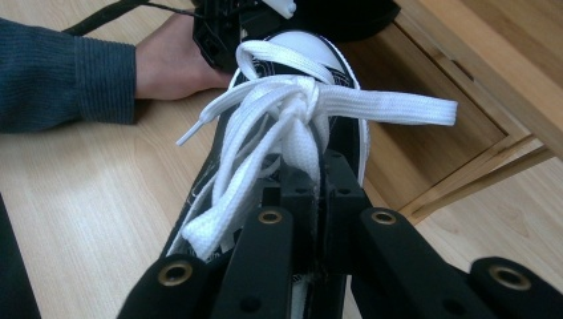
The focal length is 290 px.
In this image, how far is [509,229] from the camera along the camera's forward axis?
0.300m

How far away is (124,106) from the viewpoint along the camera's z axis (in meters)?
0.273

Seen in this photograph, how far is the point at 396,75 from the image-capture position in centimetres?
36.8

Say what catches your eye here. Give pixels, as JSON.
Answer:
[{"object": "laces", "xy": [299, 113]}]

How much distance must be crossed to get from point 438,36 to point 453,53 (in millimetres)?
11

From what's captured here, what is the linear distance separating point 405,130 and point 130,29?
361 millimetres

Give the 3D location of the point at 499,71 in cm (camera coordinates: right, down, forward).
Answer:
(9.6, -3.9, 12.6)

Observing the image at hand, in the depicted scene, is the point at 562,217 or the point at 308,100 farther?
the point at 562,217

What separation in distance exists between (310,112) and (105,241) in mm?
248

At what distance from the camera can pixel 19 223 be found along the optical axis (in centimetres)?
25.9

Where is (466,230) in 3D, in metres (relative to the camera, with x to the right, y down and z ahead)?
(0.192, 0.074, 0.296)

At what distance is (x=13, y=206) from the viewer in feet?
0.868

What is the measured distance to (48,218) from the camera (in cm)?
26.3

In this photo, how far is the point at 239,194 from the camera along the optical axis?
0.088 meters

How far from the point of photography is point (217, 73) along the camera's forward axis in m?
0.276

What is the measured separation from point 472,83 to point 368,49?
0.453ft

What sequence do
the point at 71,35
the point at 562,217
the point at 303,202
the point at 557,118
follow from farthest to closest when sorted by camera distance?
the point at 562,217 > the point at 71,35 > the point at 557,118 > the point at 303,202

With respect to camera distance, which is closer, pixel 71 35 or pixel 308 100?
pixel 308 100
